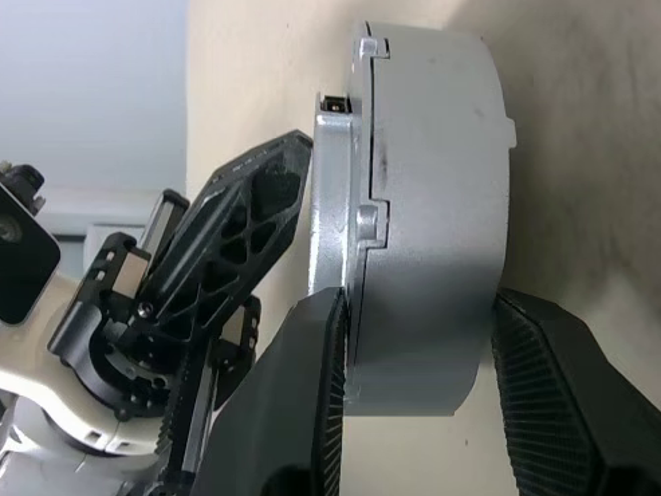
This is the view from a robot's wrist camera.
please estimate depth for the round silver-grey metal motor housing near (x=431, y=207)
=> About 8.5 cm.
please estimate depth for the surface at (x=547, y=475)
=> About 7.0 cm.
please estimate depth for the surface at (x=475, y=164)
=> About 8.6 cm.
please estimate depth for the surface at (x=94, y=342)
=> About 16.2 cm.
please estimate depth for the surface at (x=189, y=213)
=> About 15.2 cm.
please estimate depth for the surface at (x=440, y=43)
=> About 9.7 cm.
